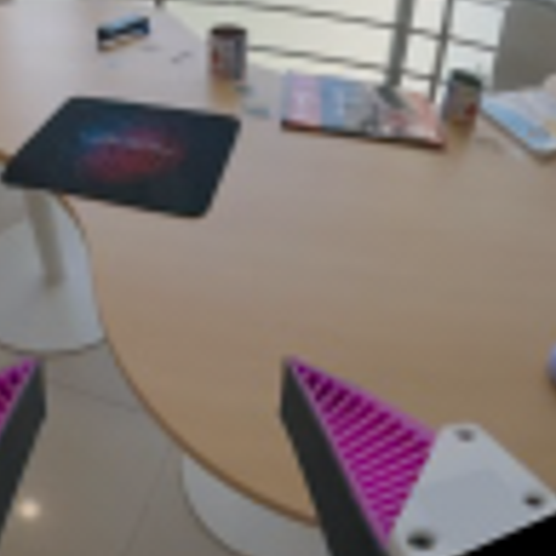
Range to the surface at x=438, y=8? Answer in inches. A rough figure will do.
74
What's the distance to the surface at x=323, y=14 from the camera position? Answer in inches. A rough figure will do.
77
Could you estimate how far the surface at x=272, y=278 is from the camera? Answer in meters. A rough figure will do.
0.54
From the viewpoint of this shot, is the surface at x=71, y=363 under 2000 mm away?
yep
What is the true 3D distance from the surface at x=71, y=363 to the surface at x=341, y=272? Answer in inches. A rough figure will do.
38
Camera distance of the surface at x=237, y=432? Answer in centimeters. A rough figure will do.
42
